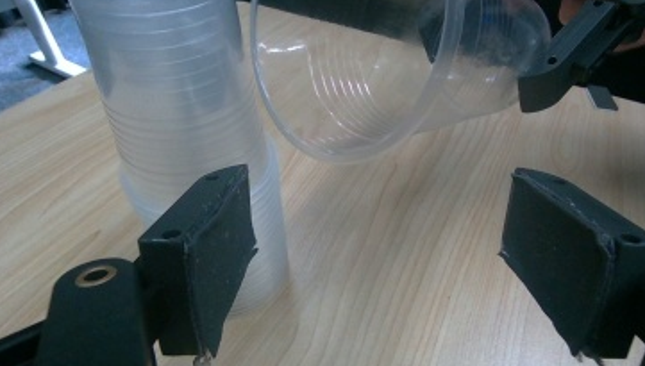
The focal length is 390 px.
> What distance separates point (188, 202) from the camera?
8.7 centimetres
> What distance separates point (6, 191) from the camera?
29.7 centimetres
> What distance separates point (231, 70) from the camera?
14.4 centimetres
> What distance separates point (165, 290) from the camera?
7.4 centimetres
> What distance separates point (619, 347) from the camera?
6.4 centimetres
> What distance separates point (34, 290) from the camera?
24.0 centimetres
